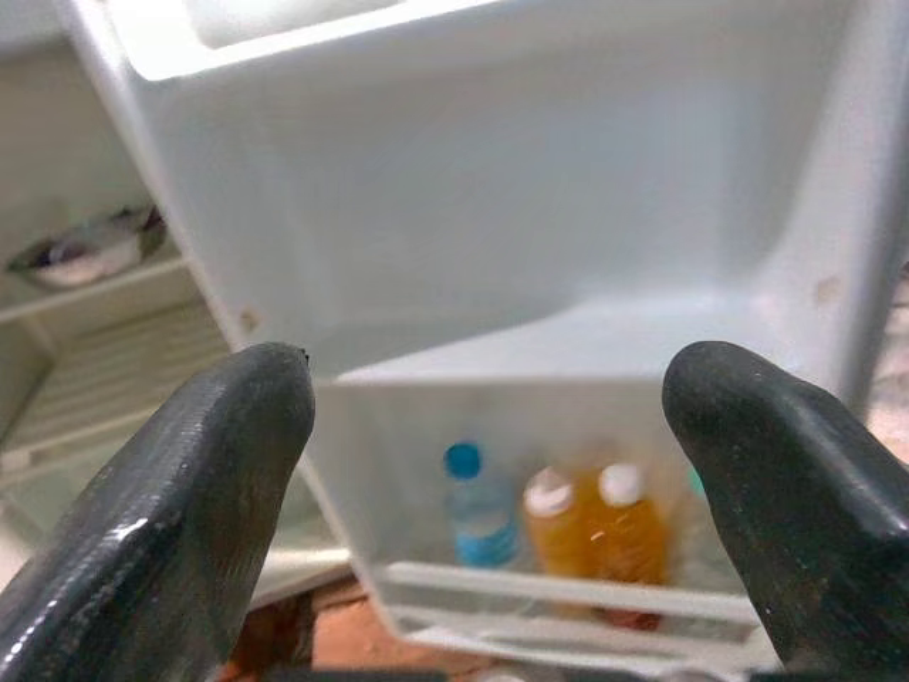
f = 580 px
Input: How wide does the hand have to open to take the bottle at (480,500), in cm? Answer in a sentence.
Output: For the bottle at (480,500), the width is 6.1 centimeters.
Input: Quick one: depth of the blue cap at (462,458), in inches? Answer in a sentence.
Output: The blue cap at (462,458) is at a depth of 19.1 inches.
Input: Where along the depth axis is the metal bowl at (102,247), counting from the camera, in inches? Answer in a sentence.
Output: The z-distance from the camera to the metal bowl at (102,247) is 22.6 inches.
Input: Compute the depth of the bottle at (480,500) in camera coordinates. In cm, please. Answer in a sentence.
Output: Along the camera's viewing axis, the bottle at (480,500) is 50.1 centimeters out.
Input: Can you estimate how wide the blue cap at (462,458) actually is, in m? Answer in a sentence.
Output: From the image, the width of the blue cap at (462,458) is estimated at 0.031 meters.
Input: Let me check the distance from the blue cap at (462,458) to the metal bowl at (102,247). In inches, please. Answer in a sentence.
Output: The vector from the blue cap at (462,458) to the metal bowl at (102,247) has a length of 16.4 inches.
